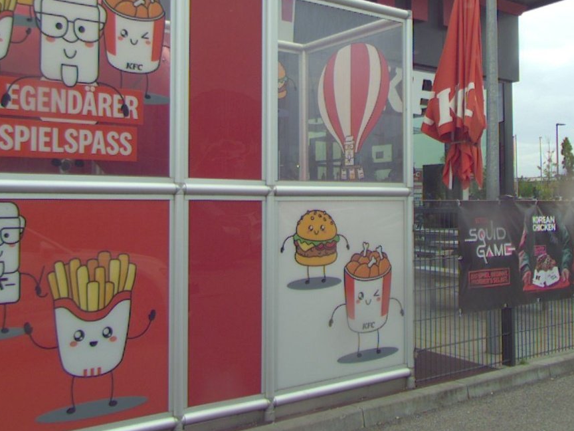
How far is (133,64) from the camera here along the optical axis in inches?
136

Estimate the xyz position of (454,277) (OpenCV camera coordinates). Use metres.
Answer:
(1.22, 0.43, 4.86)

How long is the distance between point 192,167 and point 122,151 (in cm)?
41

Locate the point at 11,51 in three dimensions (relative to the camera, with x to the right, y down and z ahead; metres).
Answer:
(-1.50, -0.86, 3.48)

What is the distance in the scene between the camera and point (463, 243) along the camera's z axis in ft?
16.0

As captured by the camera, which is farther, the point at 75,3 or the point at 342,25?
the point at 342,25

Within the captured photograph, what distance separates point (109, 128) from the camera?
3360 mm

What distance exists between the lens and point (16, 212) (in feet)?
10.1

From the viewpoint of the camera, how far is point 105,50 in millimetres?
3359

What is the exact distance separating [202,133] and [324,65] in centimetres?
187

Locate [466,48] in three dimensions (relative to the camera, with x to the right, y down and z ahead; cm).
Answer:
(242, -217, 879)

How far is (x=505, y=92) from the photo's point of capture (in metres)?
16.3

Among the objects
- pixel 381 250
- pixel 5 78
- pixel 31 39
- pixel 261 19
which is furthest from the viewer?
pixel 381 250

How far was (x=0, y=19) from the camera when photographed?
3.01 meters

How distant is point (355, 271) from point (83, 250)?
1831mm

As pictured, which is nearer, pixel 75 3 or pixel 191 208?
pixel 75 3

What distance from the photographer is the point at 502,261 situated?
5153 millimetres

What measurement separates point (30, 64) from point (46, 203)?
690mm

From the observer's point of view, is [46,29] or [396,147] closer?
[46,29]

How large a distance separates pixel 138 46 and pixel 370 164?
1.84m

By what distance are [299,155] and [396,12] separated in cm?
149

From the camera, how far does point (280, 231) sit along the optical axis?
3998 mm

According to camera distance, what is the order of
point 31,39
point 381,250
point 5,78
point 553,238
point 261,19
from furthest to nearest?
point 553,238, point 381,250, point 261,19, point 5,78, point 31,39
